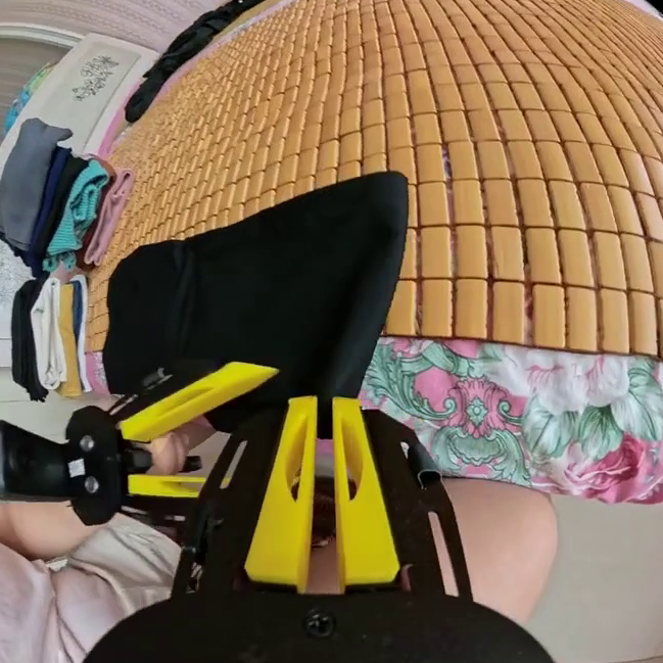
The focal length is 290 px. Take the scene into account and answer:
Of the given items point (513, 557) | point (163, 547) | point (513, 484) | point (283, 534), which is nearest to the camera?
point (283, 534)

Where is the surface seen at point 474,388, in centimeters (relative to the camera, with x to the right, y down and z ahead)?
(9.8, 3.5, 18.1)

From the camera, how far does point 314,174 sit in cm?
27.9

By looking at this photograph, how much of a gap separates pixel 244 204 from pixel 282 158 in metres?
0.070

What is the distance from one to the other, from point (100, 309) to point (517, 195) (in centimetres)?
77.7

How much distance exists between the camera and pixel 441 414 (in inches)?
7.40

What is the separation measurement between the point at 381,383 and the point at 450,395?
5.2cm

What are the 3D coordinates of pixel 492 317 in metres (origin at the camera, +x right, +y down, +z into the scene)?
(0.108, -0.014, 0.179)

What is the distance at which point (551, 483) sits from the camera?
0.509 feet

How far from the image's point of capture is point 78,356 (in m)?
0.620

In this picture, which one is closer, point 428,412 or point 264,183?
point 428,412

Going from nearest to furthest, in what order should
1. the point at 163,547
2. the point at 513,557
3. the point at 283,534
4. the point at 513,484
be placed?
the point at 283,534, the point at 513,557, the point at 513,484, the point at 163,547

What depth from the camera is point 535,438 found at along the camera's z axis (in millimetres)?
155

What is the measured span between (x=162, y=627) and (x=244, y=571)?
22mm

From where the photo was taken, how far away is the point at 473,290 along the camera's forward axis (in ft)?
0.616

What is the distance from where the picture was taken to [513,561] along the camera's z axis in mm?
119

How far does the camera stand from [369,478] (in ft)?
0.243

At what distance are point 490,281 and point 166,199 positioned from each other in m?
0.522

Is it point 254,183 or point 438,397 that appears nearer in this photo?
point 438,397

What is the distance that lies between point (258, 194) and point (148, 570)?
0.528 m

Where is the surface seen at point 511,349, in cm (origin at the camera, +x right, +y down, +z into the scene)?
(12.0, 0.7, 17.3)

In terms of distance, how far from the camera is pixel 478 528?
5.49 inches

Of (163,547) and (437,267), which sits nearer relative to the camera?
(437,267)
